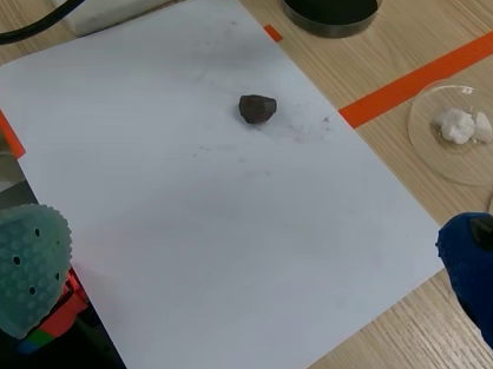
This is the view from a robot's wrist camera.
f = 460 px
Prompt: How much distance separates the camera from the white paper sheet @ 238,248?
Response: 297 mm

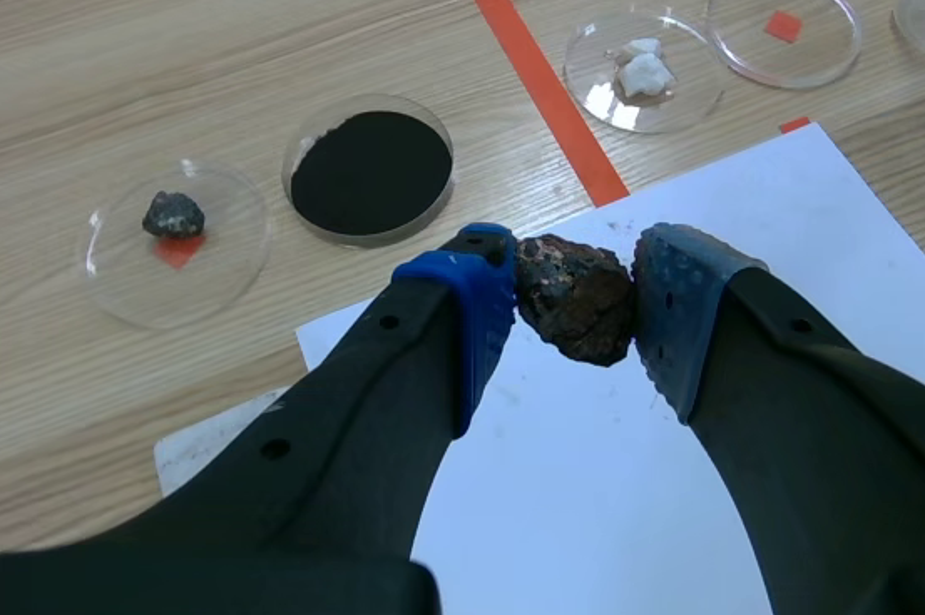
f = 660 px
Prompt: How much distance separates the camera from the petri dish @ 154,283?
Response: 321 mm

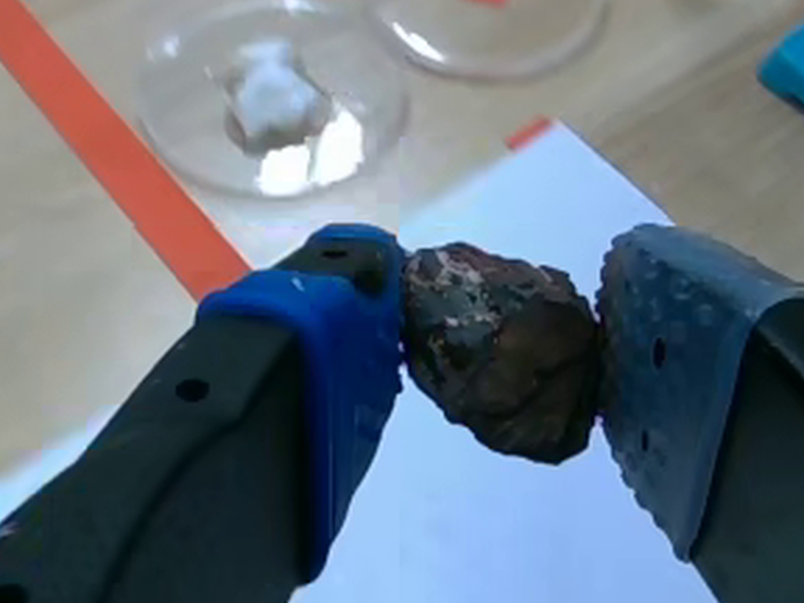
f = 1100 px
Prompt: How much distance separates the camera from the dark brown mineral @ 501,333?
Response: 140 mm

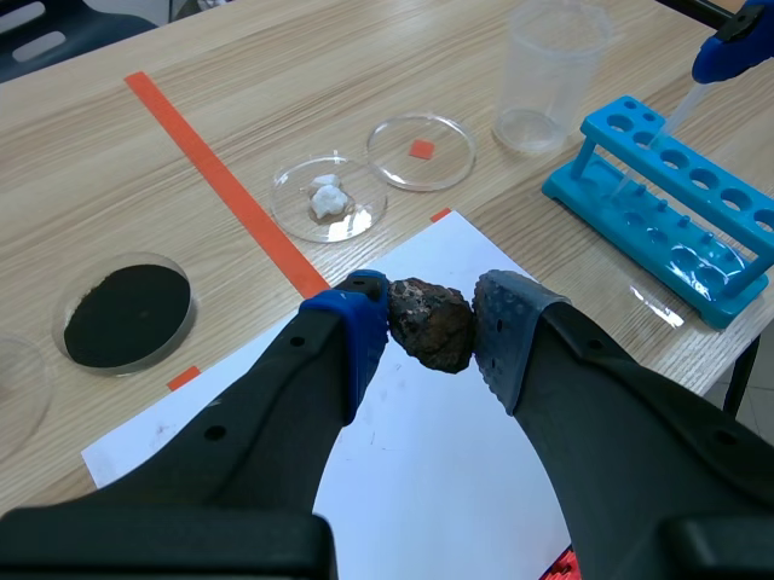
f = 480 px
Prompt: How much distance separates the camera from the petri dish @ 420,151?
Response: 414 mm

